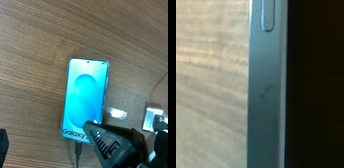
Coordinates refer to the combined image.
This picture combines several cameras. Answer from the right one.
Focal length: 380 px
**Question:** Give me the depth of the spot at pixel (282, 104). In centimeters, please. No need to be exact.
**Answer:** about 7 cm

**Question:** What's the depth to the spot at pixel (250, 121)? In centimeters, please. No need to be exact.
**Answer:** about 7 cm

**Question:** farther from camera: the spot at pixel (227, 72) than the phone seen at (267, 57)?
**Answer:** yes

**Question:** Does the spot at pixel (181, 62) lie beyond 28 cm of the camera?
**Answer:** no

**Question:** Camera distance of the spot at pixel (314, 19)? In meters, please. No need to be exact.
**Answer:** about 0.13 m

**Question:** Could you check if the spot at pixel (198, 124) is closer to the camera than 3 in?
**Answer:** no

